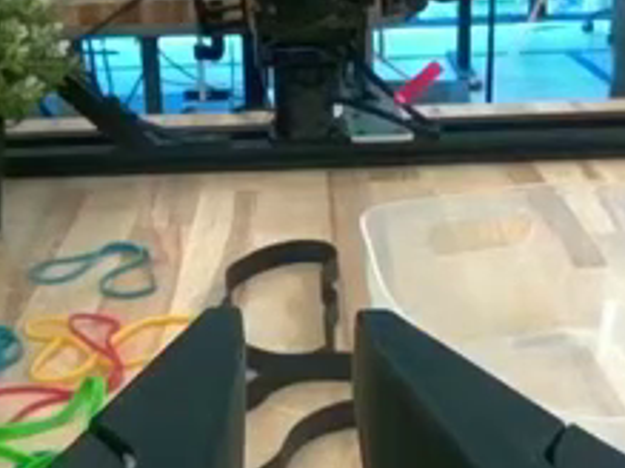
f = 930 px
What distance separates the point at (532, 164) from the camera, in centimeters? Reply in plain English.
Answer: The camera sees the point at (532, 164) at a depth of 76 cm.
Report the depth value at the point at (1, 420). Answer in centimeters. Reply in plain English.
Answer: The point at (1, 420) has a depth from the camera of 43 cm.
how about the point at (486, 460), is it farther than 10 cm from the camera
(yes/no)
Answer: no
